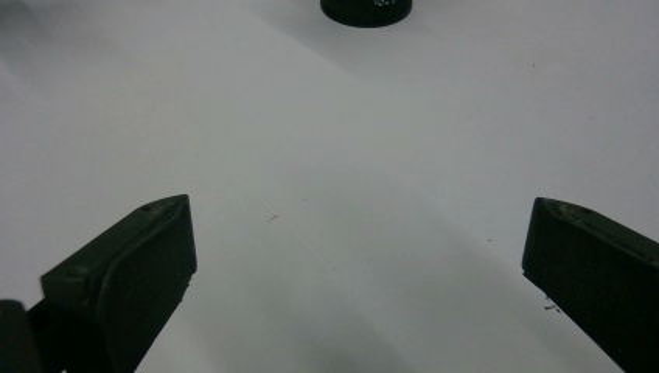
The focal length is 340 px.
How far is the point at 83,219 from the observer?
0.593ft

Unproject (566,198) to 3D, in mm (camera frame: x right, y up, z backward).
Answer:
(131, -7, -185)

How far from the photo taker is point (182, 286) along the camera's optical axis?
0.264 feet

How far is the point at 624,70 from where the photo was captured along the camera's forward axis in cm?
24.7

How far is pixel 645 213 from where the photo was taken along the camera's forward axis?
179 millimetres

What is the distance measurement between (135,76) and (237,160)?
0.12 metres

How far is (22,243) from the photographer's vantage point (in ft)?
0.57

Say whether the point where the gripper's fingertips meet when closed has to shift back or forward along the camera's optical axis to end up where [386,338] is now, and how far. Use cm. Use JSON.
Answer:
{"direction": "forward", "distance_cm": 3.3}

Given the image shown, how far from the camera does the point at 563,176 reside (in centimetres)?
19.4

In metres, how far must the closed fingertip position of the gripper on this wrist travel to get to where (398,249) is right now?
0.07

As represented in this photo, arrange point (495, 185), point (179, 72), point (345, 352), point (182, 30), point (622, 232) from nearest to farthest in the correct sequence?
point (622, 232) → point (345, 352) → point (495, 185) → point (179, 72) → point (182, 30)

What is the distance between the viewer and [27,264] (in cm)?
16.6

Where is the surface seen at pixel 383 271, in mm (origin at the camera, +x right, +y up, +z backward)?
(26, -41, -163)

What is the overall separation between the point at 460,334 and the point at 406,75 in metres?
0.18

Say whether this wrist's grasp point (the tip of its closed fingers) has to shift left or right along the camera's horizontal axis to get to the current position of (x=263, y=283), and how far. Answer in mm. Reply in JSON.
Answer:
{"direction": "left", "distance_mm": 40}

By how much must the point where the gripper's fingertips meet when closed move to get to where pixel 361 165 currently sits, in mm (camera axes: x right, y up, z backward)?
(10, 19, -88)

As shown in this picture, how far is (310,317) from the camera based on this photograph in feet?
0.49

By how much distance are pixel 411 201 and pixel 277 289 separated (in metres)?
0.08

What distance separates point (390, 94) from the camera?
9.30 inches

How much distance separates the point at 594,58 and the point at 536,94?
70 millimetres

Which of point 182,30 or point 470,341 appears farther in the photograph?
point 182,30

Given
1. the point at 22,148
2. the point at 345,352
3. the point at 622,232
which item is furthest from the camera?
the point at 22,148

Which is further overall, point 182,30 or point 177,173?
point 182,30

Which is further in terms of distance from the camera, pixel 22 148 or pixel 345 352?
pixel 22 148

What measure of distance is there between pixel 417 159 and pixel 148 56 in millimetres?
225

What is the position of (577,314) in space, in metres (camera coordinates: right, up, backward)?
(0.056, -0.029, -0.075)

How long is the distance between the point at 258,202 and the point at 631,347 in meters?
0.16
